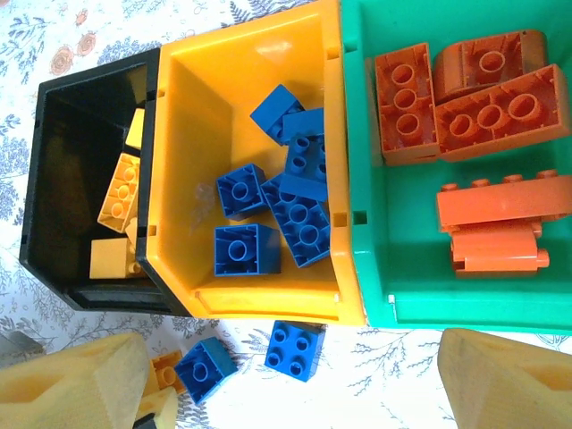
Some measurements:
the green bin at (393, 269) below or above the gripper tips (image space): above
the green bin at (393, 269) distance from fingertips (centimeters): 15
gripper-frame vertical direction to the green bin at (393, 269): down
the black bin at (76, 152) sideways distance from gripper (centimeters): 17 left
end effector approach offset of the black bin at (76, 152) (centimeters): 21
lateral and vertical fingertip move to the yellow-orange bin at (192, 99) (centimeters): 7 left, then 4 up
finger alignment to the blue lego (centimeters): 0 right, then 10 down
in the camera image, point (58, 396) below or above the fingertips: below
